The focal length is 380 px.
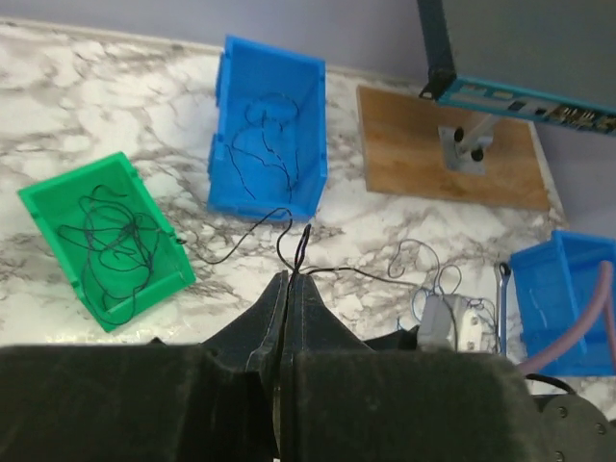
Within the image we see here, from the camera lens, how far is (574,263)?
2.425ft

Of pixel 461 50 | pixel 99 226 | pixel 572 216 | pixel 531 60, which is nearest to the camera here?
pixel 461 50

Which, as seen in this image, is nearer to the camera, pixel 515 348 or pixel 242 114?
pixel 242 114

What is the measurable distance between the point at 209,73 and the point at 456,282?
0.562m

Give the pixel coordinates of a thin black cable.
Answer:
[301, 242]

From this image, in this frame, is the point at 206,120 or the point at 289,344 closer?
the point at 289,344

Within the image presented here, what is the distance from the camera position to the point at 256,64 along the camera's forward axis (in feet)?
1.860

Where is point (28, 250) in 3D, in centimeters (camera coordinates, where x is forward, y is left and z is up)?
(46.3, 35.0, -1.9)

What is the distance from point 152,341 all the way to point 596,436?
17.32 inches

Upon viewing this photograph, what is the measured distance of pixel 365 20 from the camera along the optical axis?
25.45 inches

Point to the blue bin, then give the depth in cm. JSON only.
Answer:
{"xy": [309, 143], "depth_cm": 57.3}

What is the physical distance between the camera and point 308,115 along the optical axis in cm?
59.0

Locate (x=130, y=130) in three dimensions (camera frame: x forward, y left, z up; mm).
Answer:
(555, 267, 156)

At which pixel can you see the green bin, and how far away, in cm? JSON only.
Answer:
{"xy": [59, 197], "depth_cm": 44.3}

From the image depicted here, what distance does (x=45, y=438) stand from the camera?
29 mm

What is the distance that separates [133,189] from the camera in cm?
47.7

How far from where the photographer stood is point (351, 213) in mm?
642

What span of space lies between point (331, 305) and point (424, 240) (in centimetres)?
22.3

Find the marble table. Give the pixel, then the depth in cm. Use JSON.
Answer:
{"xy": [59, 78], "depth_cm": 54.3}

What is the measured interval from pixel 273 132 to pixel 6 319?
0.445 meters

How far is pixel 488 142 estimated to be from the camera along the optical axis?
0.709 m
